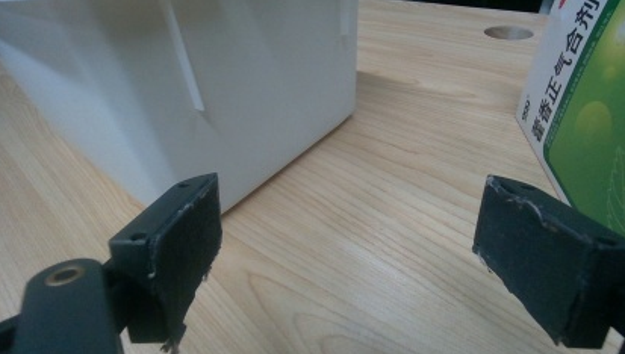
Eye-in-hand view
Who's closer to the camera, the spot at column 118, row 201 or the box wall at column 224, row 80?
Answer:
The box wall at column 224, row 80
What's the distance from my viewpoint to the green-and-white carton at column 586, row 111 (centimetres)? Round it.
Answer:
15 cm
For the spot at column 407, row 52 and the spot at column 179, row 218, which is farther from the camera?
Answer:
The spot at column 407, row 52
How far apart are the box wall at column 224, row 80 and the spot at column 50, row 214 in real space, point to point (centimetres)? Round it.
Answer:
14 cm
